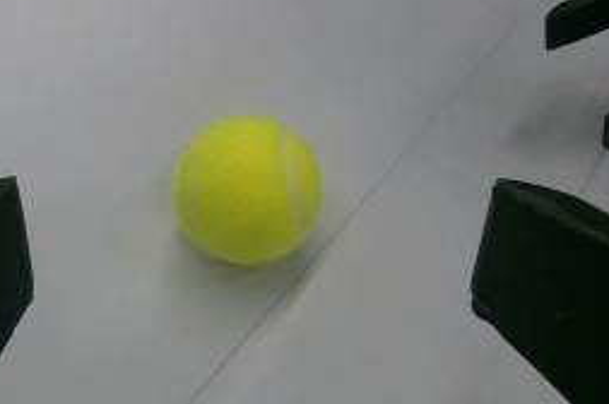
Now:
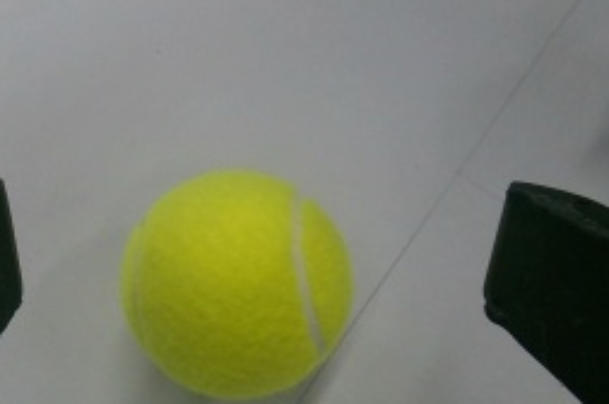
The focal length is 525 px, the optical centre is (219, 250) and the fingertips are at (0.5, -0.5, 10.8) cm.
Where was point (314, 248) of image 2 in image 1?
[296, 161]
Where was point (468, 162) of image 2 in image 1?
[415, 142]
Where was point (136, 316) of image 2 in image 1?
[183, 207]
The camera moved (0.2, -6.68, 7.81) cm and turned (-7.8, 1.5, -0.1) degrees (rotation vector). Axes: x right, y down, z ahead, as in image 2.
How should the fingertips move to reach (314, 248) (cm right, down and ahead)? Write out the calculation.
Same point in image 1: (296, 161)
Lens distortion: small
Corrected for the turn = (296, 161) rotated by (7.8, -1.5, 0.1) degrees = (285, 86)
Parallax in y = 86 - 248 = -162 px
Pixels from centre = 86 - 250 = -164 px
Depth = (focal length * move down - pixels from centre * move ahead) / parallax = (525 * (-6.68) - (-164) * 7.81) / (-162) = (-3507 - (-1280.84)) / (-162) = -2226.16 / (-162) = 13.7 cm
Right of the camera = (x - centre x) * depth / focal length = (314 - 219) * 13.7 / 525 = 2.5 cm
Down from the camera = (y - centre y) * depth / focal length = (248 - 250) * 13.7 / 525 = -0.1 cm
From the fingertips = (right, down, depth) - fingertips = (2.5, -0.1, 13.7) - (0.5, -0.5, 10.8) = (2.0, 0.4, 2.9) cm
Is that point where the fingertips would close? no
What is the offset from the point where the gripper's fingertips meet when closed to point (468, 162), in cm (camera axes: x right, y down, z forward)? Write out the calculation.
Same point in image 1: (415, 142)
Lens distortion: small
Corrected for the turn = (415, 142) rotated by (7.8, -1.5, 0.1) degrees = (407, 67)
Parallax in y = 67 - 162 = -95 px
Pixels from centre = 67 - 250 = -183 px
Depth = (focal length * move down - pixels from centre * move ahead) / parallax = (525 * (-6.68) - (-183) * 7.81) / (-95) = (-3507 - (-1429.23)) / (-95) = -2077.77 / (-95) = 21.9 cm
Right of the camera = (x - centre x) * depth / focal length = (468 - 219) * 21.9 / 525 = 10.4 cm
Down from the camera = (y - centre y) * depth / focal length = (162 - 250) * 21.9 / 525 = -3.7 cm
From the fingertips = (right, down, depth) - fingertips = (10.4, -3.7, 21.9) - (0.5, -0.5, 10.8) = (9.9, -3.2, 11.1) cm
Is that point where the fingertips would close? no
